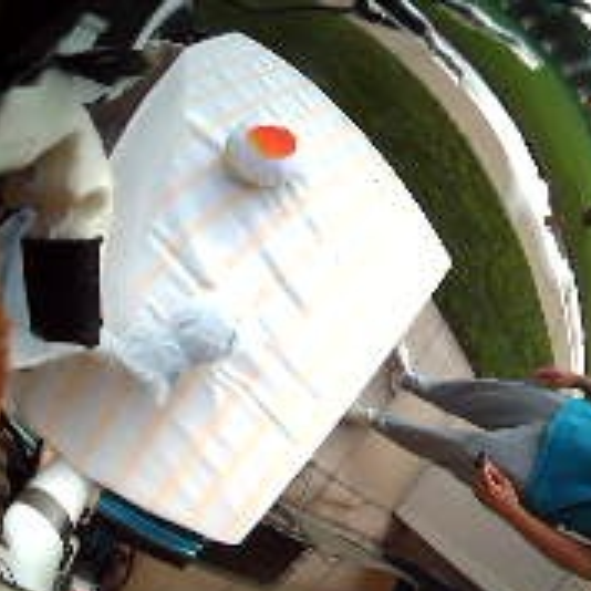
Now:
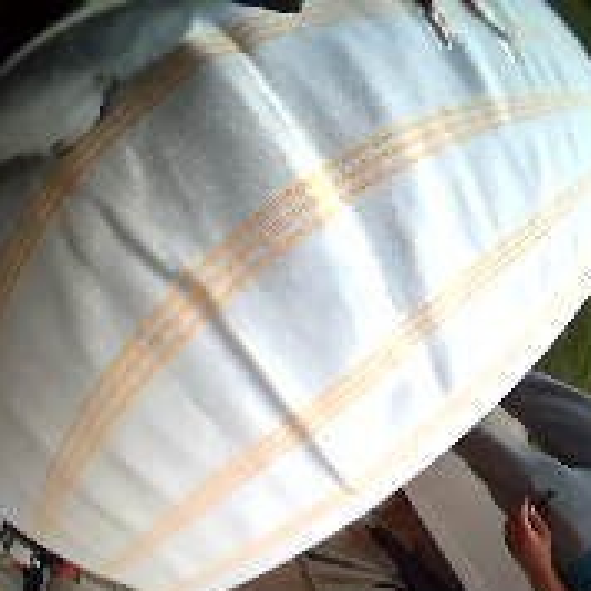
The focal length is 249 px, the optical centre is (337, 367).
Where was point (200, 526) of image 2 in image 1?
[244, 464]
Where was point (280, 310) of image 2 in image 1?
[262, 384]
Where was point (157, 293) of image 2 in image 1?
[235, 385]
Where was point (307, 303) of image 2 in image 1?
[268, 382]
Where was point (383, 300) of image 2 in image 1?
[287, 377]
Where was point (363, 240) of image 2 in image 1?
[278, 364]
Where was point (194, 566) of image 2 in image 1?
[239, 498]
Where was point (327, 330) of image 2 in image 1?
[274, 387]
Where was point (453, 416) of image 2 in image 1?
[329, 408]
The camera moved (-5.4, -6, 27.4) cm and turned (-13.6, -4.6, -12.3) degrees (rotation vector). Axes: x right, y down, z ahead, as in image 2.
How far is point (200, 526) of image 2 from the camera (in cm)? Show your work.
Same point in image 1: (244, 464)
Lens distortion: too large to triangulate
Estimated depth ≈ 11.6 cm
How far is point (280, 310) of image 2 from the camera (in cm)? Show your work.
Same point in image 1: (262, 384)
Lens distortion: small
With the camera's turn undone = (262, 384) rotated by (13.6, 4.6, 12.3) degrees = (287, 311)
Parallax in x = 287 − 280 = 7 px, too small to triangulate
Estimated depth ≈ 8.1 cm
